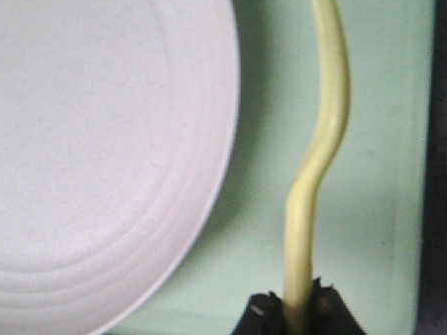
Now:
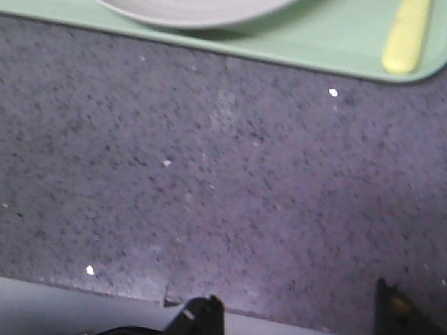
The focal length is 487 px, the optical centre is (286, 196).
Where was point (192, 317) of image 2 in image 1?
on the gripper
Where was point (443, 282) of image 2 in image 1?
out of view
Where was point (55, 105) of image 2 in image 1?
out of view
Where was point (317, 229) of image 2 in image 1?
out of view
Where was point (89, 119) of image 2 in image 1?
out of view
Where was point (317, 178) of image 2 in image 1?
out of view
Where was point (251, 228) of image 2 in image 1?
out of view
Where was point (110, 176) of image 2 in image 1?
out of view
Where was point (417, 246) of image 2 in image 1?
out of view
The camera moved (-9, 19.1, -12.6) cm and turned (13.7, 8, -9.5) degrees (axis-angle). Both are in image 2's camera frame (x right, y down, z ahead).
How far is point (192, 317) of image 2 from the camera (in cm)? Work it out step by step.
Same point in image 1: it moves with the camera, so can't triangulate
Depth by eye ≈ 9.9 cm
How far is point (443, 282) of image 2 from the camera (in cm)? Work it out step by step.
Same point in image 1: out of view, so can't triangulate
Depth by eye ≈ 28.2 cm
